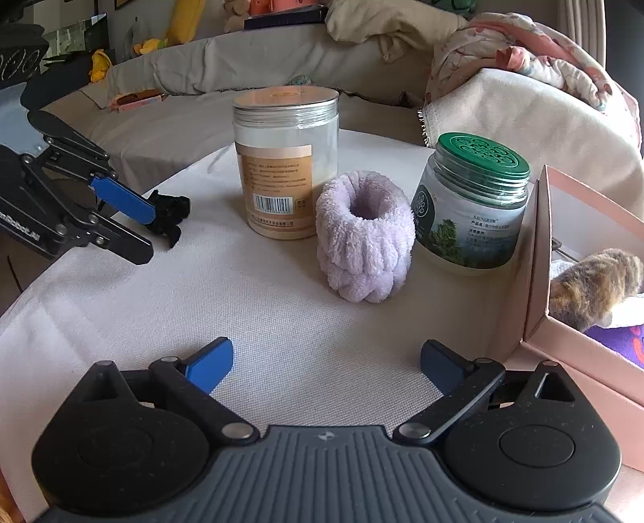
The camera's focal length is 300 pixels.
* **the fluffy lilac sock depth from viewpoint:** 6.0 inches.
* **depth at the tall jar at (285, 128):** 6.4 inches.
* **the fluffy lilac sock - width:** 2.1 inches.
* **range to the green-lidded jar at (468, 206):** 6.3 inches.
